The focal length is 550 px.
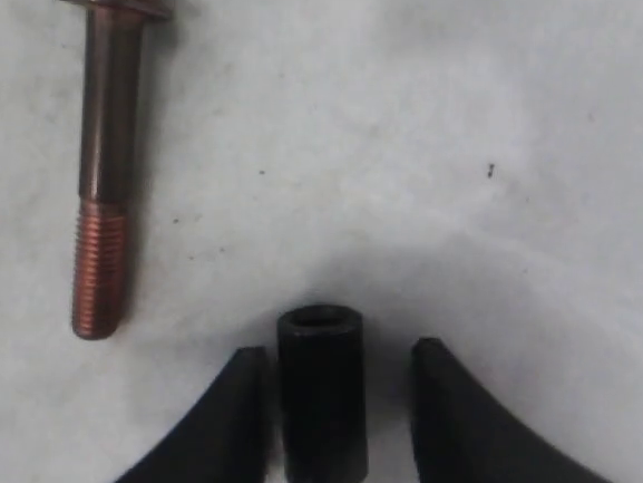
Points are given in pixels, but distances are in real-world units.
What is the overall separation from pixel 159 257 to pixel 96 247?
1.3 centimetres

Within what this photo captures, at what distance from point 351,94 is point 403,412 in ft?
0.223

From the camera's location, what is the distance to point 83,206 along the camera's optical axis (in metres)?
0.102

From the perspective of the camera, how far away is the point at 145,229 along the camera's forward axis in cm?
11.0

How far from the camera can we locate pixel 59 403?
0.118 m

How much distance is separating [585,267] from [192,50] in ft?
0.293

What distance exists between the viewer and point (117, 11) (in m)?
0.092

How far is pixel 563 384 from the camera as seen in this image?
0.118 metres

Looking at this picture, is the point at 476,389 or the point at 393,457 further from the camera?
the point at 393,457

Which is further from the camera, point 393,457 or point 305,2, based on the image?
point 393,457

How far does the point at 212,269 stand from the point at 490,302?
2.29 inches

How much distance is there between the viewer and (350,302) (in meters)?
0.114

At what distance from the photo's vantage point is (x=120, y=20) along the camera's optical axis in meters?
0.092

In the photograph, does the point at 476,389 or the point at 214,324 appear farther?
the point at 214,324

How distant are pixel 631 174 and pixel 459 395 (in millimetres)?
57

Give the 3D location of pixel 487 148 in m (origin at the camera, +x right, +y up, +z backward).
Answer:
(0.033, 0.018, -0.107)

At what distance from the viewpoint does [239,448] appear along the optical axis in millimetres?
91

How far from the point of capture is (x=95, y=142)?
97mm

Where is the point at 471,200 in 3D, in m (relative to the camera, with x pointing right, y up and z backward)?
(0.030, 0.008, -0.109)

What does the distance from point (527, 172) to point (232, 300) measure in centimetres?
6.5

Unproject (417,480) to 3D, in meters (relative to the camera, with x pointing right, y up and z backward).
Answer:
(0.021, -0.053, -0.123)
